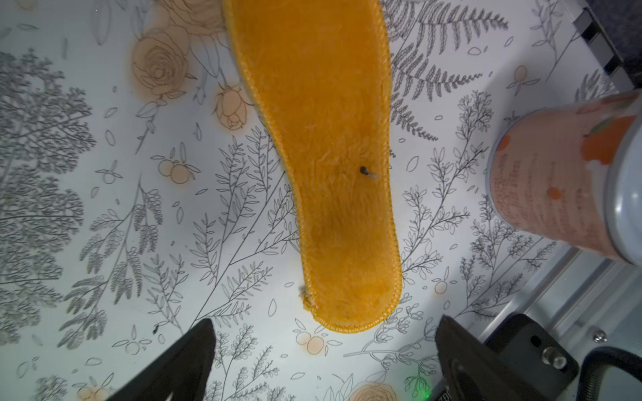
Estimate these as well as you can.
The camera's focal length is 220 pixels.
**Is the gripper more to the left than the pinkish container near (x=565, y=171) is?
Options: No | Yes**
Yes

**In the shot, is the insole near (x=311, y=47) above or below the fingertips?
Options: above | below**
above

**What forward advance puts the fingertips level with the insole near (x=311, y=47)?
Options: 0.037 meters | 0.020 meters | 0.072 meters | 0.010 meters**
0.072 meters

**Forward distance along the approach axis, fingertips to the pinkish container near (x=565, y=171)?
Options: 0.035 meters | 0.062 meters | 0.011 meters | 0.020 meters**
0.035 meters

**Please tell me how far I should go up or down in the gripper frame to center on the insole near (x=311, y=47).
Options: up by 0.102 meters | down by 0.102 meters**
up by 0.102 meters

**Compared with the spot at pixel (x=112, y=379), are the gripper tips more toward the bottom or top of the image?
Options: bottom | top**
top

